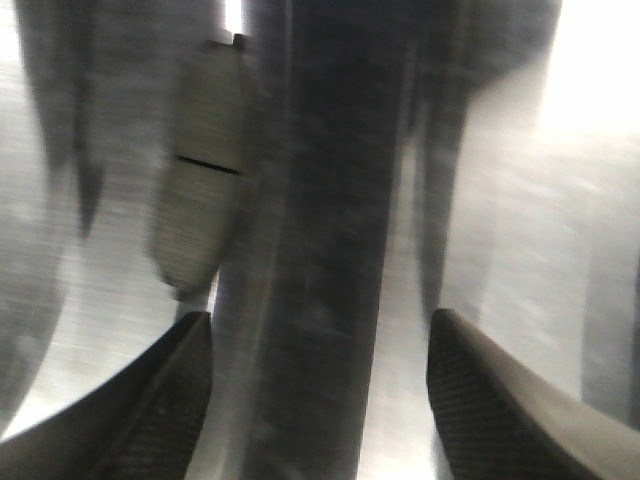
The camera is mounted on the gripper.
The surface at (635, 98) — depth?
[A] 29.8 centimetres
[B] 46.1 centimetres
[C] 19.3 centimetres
C
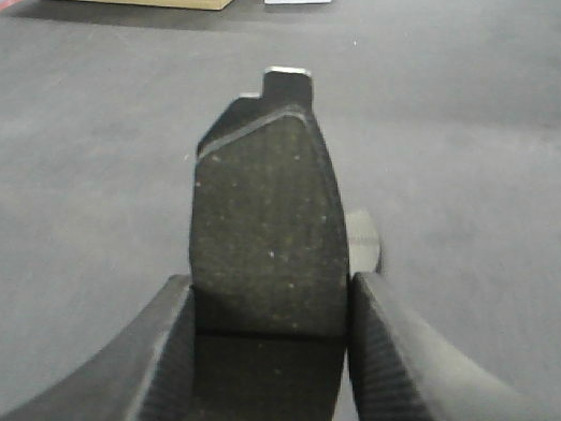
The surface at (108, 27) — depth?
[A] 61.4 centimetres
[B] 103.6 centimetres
B
